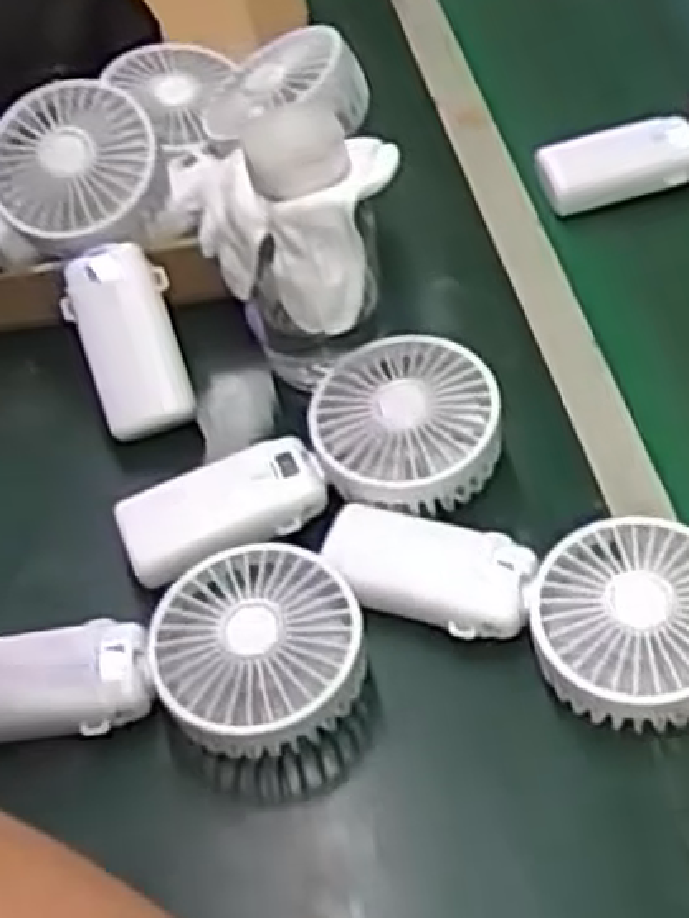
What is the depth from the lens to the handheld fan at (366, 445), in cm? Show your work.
Opposite edges: (114, 508), (501, 403)
Actual size parallel to the image plane: about 18.9 cm
Apparent size = sqrt((501 - 114)^2 + (508 - 403)^2) = 401 px
Focal length: about 1270 px
Distance from the camera = focal length * actual size / apparent size = 1270 * 18.9 / 401 = 59.9 cm
